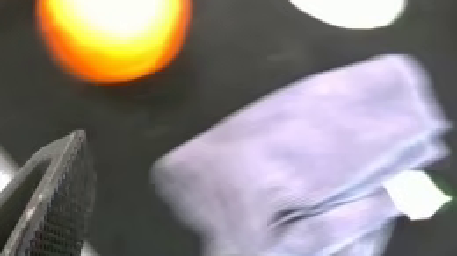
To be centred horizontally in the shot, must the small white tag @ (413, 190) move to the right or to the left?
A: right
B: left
B
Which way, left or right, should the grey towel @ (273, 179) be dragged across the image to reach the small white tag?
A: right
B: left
A
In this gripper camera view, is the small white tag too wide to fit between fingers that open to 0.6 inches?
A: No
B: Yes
B
